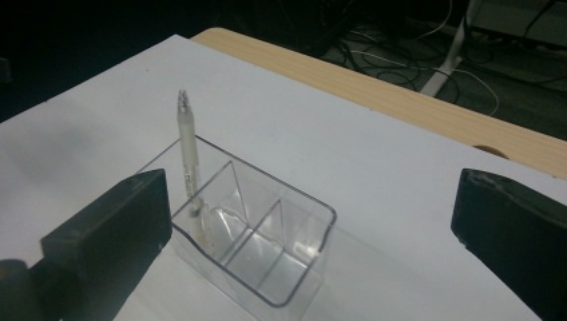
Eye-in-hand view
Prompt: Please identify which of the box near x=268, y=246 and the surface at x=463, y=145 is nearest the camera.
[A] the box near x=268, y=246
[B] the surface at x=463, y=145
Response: A

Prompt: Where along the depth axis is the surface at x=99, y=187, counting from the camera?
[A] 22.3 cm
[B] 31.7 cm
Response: B

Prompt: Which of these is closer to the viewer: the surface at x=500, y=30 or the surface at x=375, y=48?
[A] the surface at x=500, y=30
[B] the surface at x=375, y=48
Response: A

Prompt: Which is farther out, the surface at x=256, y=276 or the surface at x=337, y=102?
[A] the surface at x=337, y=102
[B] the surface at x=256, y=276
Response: A

